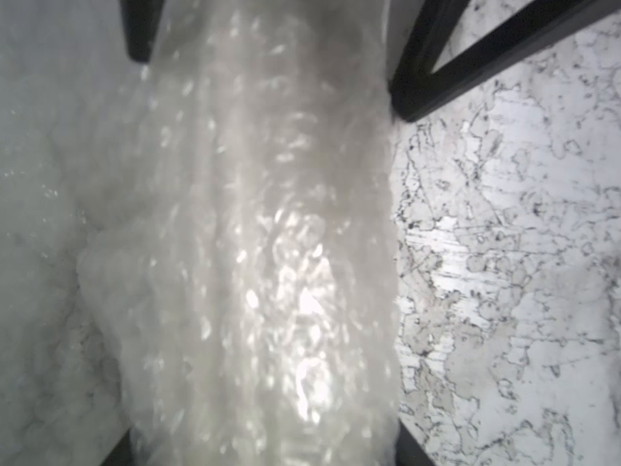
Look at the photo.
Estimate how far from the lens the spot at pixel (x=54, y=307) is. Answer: Relative to the camera, the spot at pixel (x=54, y=307) sits at a depth of 113 millimetres.
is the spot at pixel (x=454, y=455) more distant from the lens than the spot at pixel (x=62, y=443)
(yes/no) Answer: Yes
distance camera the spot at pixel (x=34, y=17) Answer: The estimated depth of the spot at pixel (x=34, y=17) from the camera is 106 millimetres.
